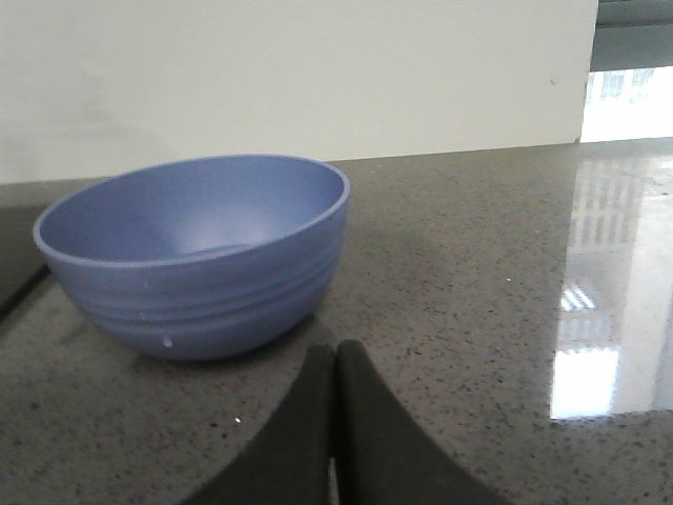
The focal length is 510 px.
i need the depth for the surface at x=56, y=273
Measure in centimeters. ~21.2 cm
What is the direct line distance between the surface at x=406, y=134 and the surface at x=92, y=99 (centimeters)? ~32.8 cm
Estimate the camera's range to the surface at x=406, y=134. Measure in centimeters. ~56.5 cm
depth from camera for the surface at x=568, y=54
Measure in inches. ~21.2 in
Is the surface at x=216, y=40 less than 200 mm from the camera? nope
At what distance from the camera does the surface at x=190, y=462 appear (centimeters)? ~20.0 cm
